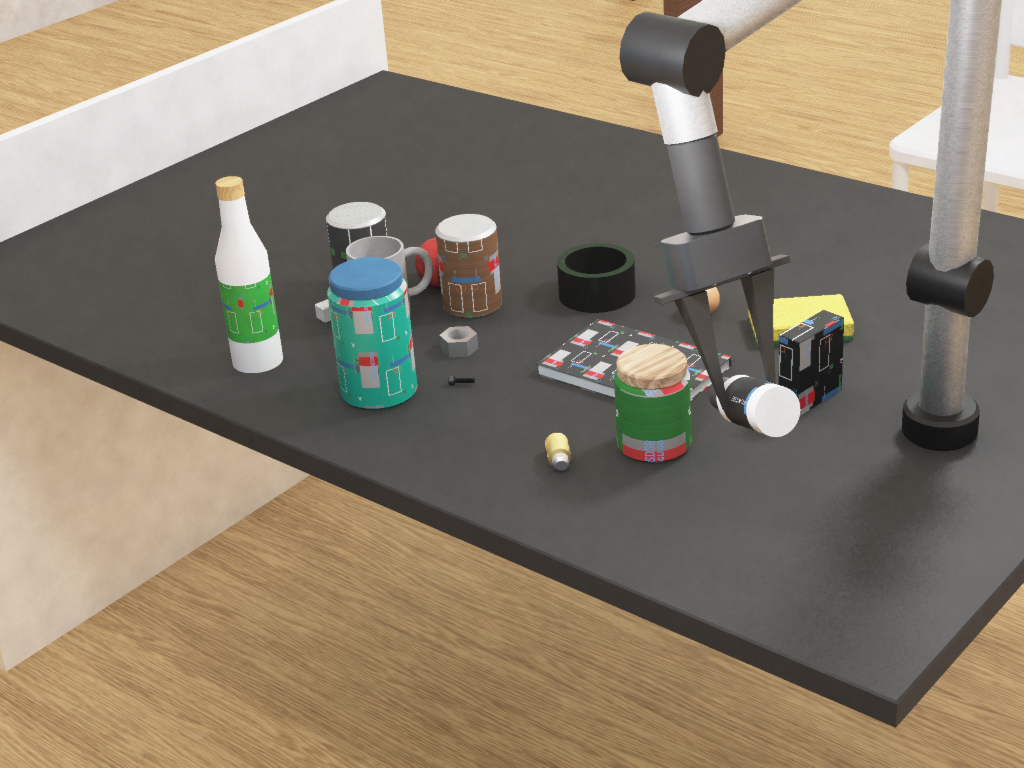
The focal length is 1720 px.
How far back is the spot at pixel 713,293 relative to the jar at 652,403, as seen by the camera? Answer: 29 centimetres
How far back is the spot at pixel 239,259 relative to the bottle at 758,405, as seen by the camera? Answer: 52 centimetres
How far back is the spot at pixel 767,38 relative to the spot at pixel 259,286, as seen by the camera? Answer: 288 centimetres
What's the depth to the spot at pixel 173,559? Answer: 283 centimetres
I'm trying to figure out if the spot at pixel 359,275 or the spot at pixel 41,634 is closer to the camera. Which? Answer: the spot at pixel 359,275
